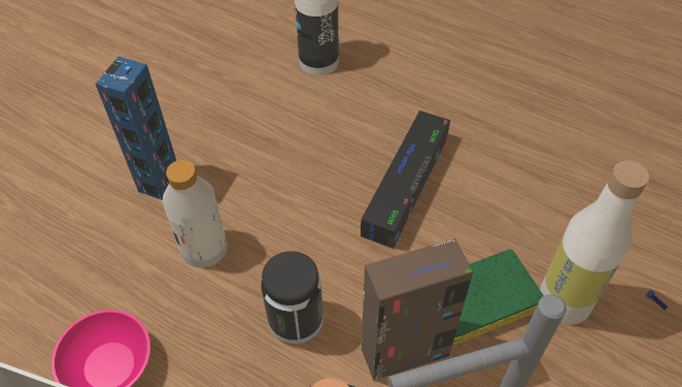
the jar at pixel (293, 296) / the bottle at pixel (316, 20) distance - 42.0 cm.
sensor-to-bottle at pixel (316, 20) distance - 94.8 cm.
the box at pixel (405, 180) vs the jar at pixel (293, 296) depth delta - 17.0 cm.
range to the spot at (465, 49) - 105.9 cm.
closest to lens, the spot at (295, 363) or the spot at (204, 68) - The spot at (295, 363).
